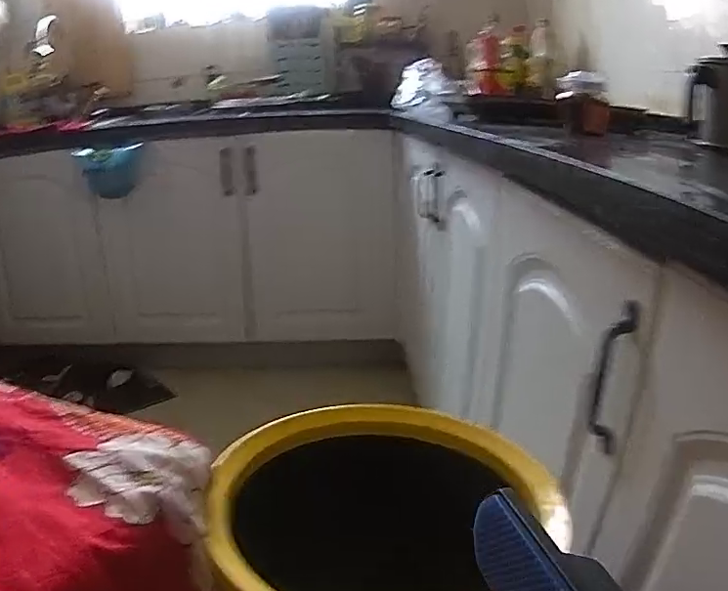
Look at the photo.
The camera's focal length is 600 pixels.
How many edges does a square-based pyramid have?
Eight edges
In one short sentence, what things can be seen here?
A kitchen with cabinets, a countertop, bottles, a jar, a small hanging bin, a round container, a patterned cloth and a floor mat.
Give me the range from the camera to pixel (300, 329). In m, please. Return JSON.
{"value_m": 1.71}
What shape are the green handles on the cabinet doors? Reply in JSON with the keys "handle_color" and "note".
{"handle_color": "dark", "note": "The handles aren't green; they are dark, and the closest one is a long upright pull."}
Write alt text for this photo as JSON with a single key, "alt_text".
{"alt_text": "A corner kitchen with pale cabinets and a cluttered worktop beneath a bright window, with a round open container in the foreground."}
